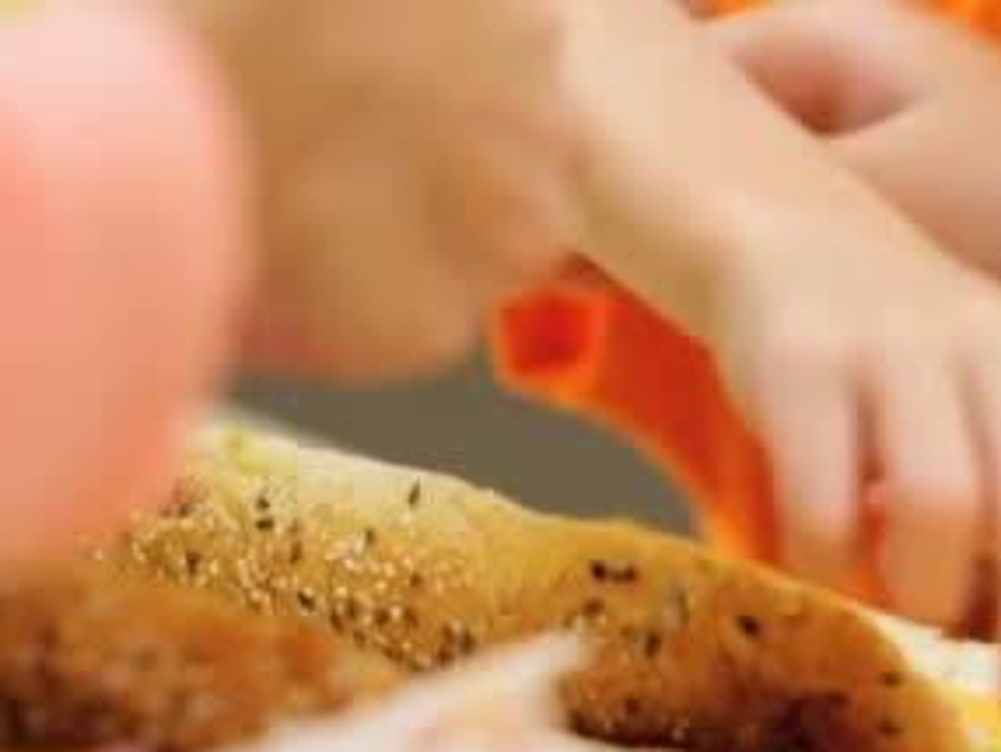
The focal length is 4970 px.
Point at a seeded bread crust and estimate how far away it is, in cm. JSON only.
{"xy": [558, 578], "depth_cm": 103.2}
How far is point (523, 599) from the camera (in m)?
1.026
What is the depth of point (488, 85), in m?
0.820
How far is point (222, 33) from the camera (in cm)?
77.9
